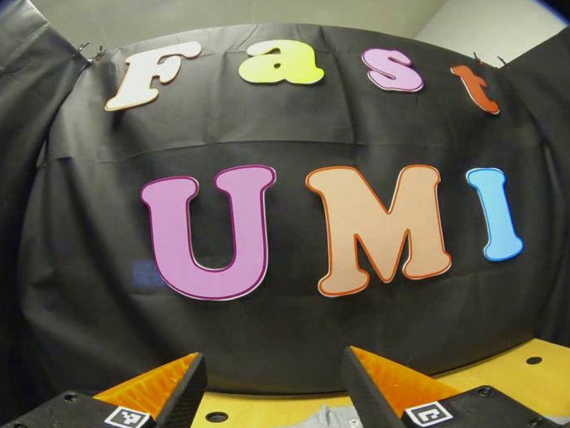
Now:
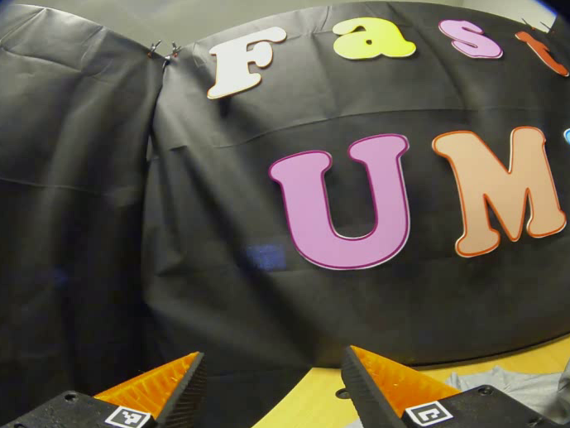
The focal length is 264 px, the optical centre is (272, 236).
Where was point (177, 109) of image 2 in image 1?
[75, 117]
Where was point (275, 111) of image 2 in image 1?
[159, 130]
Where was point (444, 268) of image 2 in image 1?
[309, 305]
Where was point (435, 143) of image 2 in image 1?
[309, 178]
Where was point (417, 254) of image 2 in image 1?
[278, 290]
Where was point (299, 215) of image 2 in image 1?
[162, 241]
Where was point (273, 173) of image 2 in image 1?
[144, 195]
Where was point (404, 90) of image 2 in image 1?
[294, 119]
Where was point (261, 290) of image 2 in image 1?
[123, 313]
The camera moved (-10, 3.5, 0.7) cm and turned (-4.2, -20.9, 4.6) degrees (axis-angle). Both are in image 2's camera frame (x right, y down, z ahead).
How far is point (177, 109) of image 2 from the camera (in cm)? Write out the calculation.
In image 1: (75, 117)
Lens distortion: too large to triangulate
Depth ≈ 73.9 cm
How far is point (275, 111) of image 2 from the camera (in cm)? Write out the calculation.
In image 1: (159, 130)
Lens distortion: too large to triangulate
Depth ≈ 63.2 cm
